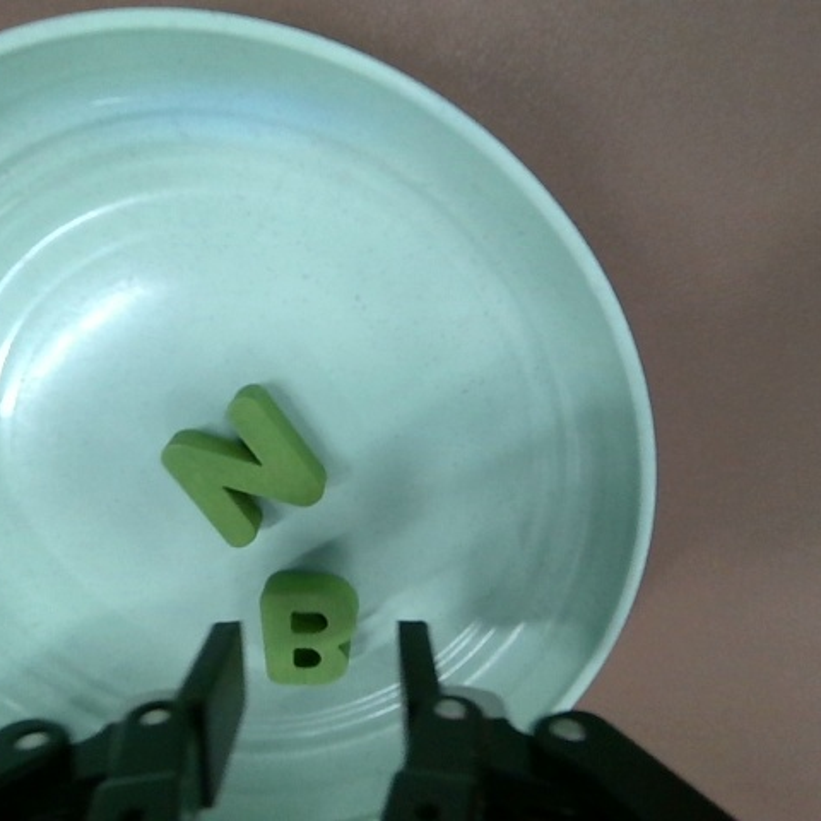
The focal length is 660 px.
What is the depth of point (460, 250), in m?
0.141
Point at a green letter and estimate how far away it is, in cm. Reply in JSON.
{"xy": [308, 608], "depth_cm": 16.5}
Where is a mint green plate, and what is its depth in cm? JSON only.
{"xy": [106, 221], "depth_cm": 14.7}
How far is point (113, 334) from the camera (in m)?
0.156
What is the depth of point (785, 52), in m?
0.134
